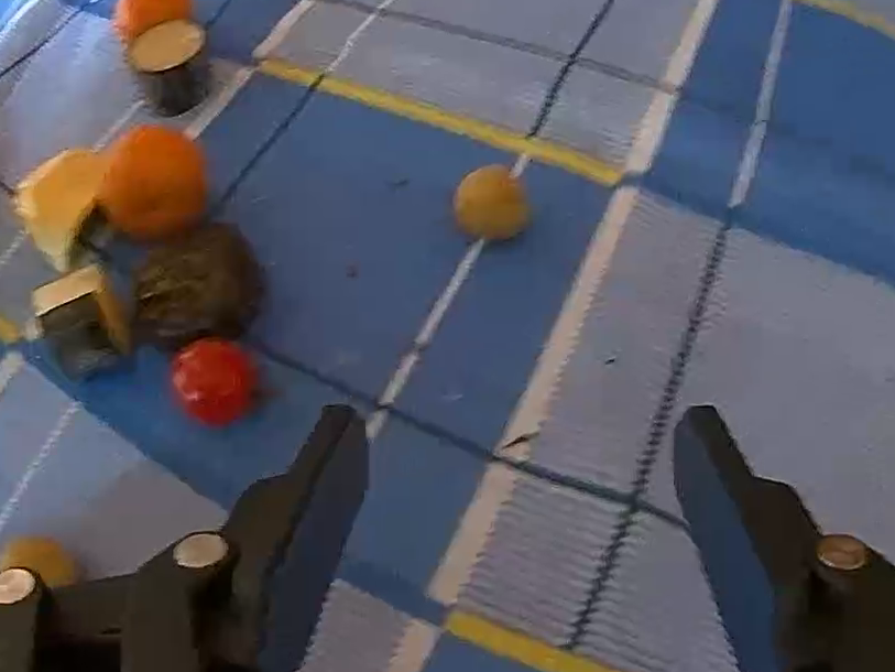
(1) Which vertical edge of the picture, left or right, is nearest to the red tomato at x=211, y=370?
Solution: left
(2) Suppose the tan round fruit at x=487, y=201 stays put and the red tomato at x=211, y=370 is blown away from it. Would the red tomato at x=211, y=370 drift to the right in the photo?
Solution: no
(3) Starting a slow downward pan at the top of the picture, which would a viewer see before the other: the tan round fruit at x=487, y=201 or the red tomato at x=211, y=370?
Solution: the tan round fruit
